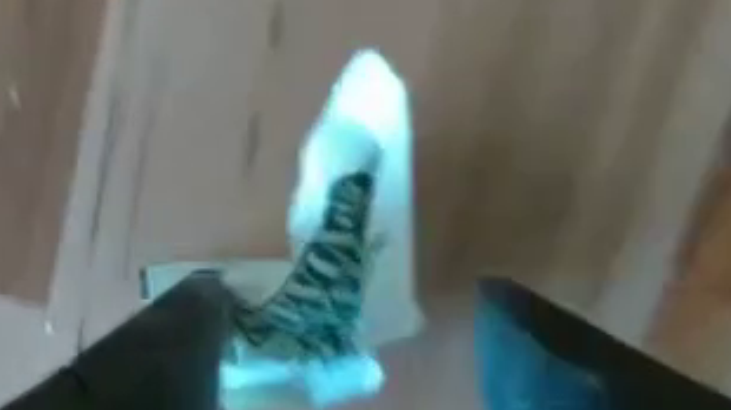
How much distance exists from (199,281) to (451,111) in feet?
0.139

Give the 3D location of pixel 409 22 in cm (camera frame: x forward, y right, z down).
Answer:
(10.5, 0.6, -2.5)

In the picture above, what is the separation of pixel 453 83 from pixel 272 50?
1.01 inches

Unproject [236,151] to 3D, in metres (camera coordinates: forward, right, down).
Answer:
(0.108, -0.019, -0.008)

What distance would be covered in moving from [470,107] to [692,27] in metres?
0.031

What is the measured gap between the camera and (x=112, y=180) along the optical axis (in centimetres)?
10.9

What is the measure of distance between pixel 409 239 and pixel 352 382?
24 millimetres

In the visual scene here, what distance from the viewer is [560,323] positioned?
0.305 feet

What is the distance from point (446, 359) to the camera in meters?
0.118

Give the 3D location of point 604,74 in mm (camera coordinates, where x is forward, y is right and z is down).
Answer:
(108, 33, -18)

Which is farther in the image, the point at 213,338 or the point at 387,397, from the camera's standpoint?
the point at 387,397

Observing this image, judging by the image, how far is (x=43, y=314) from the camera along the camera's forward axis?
4.47 inches

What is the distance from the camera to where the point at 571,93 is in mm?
109

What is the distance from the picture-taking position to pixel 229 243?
112mm

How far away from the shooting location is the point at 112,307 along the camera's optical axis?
0.114 metres

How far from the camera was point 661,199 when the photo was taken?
0.371 ft

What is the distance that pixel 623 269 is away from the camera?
0.116 m

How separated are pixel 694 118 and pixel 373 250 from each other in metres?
0.048
